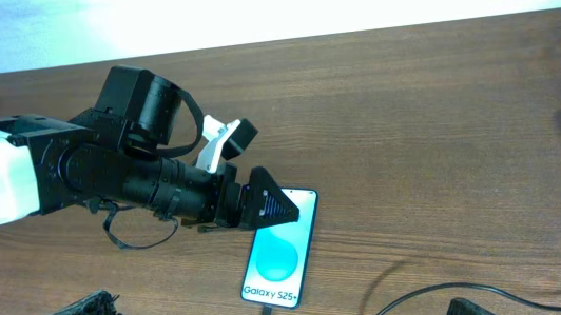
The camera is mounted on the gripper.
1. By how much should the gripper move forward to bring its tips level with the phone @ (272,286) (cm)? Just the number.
26.3
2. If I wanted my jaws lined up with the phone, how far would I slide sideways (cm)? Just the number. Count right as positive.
-1.4
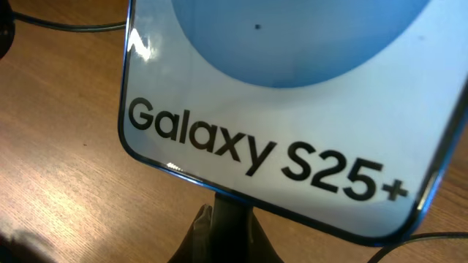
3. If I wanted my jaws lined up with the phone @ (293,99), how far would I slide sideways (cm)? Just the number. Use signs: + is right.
1.5
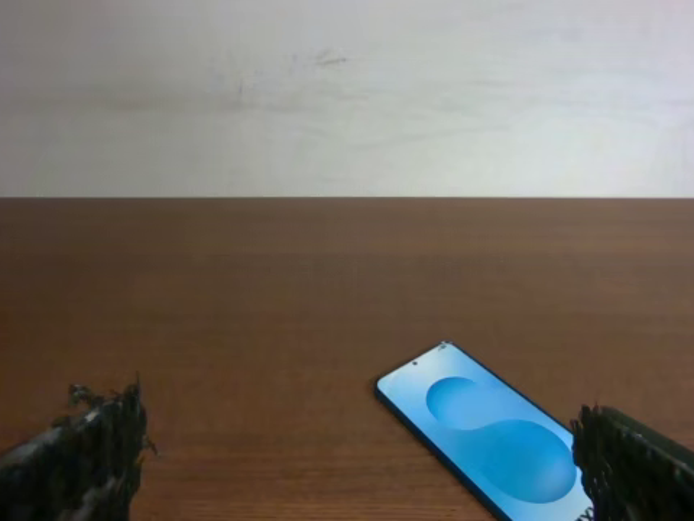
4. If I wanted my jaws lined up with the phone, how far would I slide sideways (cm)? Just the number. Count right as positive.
7.6
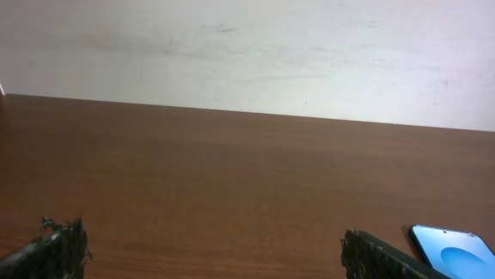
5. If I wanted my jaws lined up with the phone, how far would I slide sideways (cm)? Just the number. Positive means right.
26.1
